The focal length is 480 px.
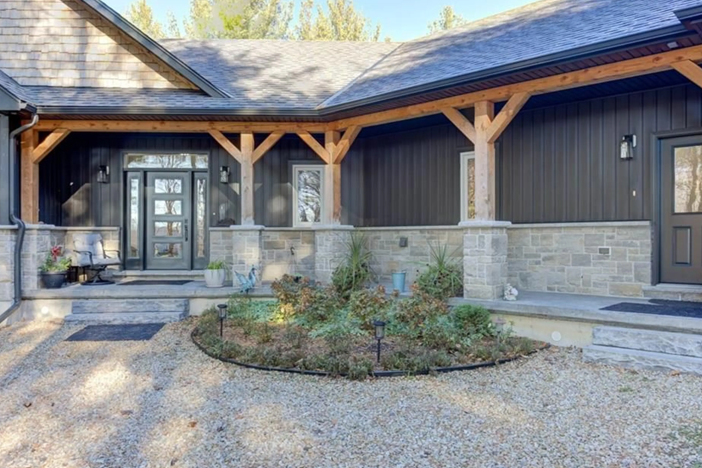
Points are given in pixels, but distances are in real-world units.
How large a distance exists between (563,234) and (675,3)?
294 cm

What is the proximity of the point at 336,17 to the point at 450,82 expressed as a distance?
17.1 metres

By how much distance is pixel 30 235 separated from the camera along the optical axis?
691 cm

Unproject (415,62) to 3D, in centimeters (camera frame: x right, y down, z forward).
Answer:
(106, -281, 783)

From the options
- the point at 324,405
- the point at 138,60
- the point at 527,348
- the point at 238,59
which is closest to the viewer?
the point at 324,405

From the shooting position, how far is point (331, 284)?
6.98 meters

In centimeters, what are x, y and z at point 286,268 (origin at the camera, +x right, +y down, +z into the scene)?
(-113, 61, 854)

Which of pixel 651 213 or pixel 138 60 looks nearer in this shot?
pixel 651 213

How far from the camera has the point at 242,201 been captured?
7327 millimetres

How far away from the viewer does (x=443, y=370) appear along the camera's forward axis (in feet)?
14.4

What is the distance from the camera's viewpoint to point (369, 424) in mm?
3339

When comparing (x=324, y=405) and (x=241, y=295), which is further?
(x=241, y=295)

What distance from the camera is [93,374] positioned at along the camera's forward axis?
4.62 m

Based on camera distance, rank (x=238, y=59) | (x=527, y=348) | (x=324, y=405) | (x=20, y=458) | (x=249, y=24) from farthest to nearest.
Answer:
(x=249, y=24) → (x=238, y=59) → (x=527, y=348) → (x=324, y=405) → (x=20, y=458)

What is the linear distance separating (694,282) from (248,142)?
244 inches

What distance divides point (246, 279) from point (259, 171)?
2.41 metres

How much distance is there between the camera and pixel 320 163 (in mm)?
8717

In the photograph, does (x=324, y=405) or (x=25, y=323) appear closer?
(x=324, y=405)

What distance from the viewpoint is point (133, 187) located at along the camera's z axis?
8750 mm

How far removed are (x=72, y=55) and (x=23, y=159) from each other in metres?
2.06

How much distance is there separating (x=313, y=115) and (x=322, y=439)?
16.4 feet

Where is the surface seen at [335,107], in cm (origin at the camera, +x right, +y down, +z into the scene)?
(-22, -179, 680)

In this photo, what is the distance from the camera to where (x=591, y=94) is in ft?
20.3
